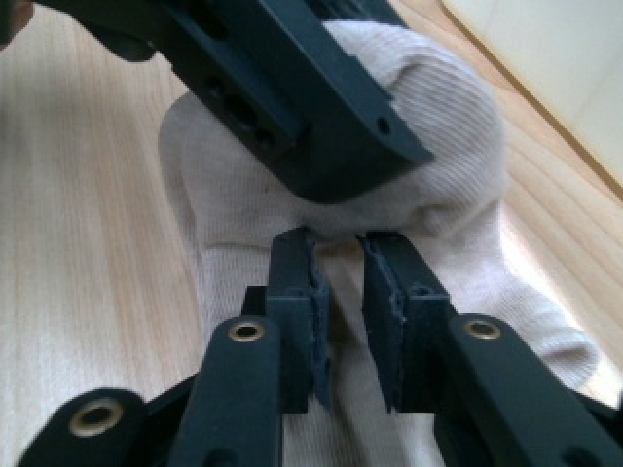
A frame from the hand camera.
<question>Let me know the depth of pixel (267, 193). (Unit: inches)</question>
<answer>Around 3.4 in.</answer>
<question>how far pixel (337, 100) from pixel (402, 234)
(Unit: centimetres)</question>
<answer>Around 4.1 cm.</answer>
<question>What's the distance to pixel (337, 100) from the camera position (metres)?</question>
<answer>Around 0.058 m.</answer>
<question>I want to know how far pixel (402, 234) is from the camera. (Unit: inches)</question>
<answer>Around 3.6 in.</answer>
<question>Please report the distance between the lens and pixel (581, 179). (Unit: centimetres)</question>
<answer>Around 14.7 cm.</answer>
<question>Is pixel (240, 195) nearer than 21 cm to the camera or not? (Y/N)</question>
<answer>Y.</answer>
